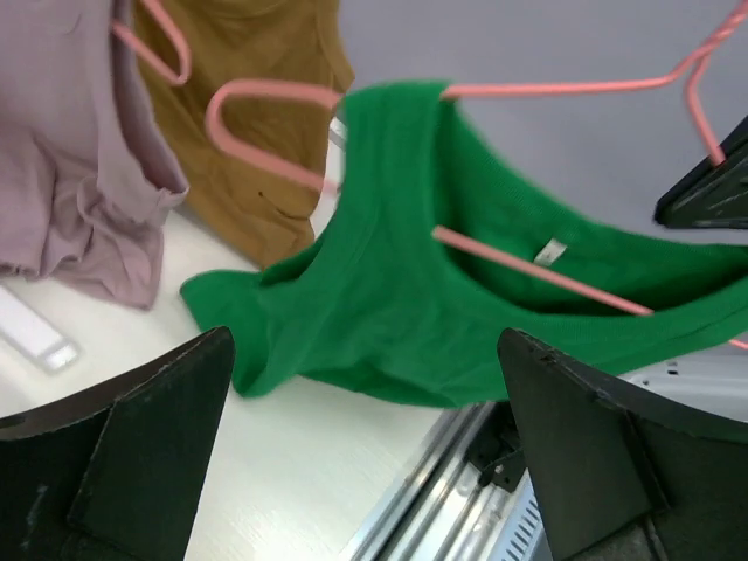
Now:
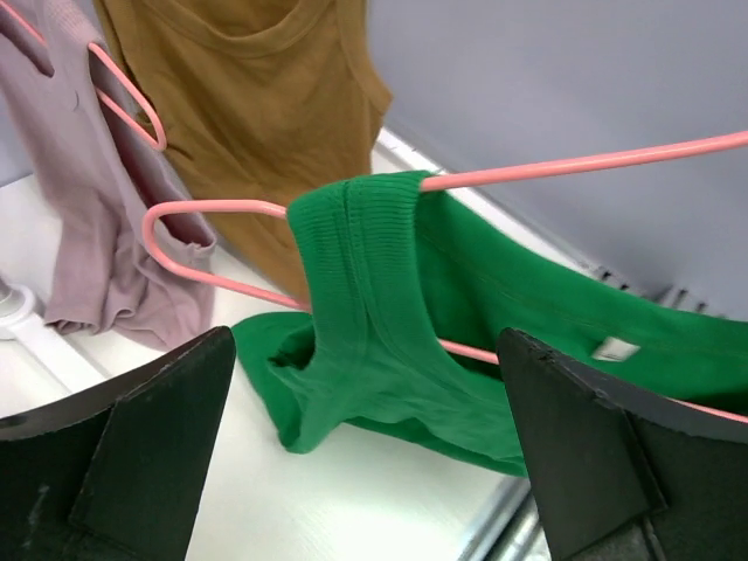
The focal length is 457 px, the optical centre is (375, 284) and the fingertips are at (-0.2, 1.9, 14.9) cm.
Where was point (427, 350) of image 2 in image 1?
[419, 248]
